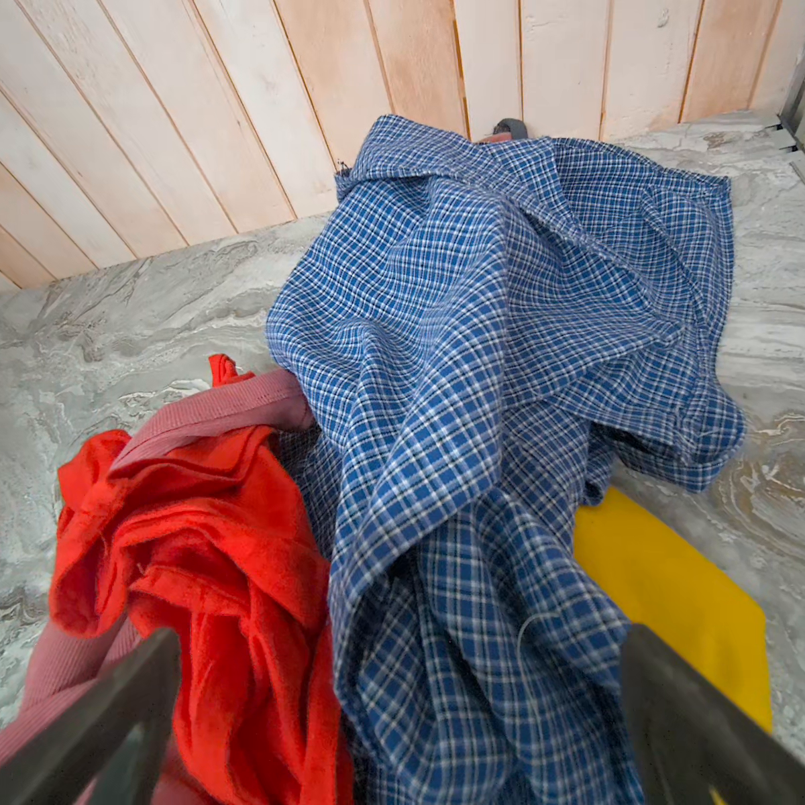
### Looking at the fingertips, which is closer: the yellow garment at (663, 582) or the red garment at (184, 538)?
red garment

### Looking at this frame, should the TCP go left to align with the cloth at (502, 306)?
No.

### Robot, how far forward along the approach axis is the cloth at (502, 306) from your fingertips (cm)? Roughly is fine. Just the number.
10

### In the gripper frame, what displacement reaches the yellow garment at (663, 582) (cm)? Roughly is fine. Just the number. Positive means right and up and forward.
(11, -6, 7)

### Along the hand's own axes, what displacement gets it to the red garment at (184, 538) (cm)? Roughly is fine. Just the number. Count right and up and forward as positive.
(-8, -3, 7)

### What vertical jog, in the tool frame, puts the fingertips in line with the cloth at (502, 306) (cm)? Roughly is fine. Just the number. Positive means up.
4

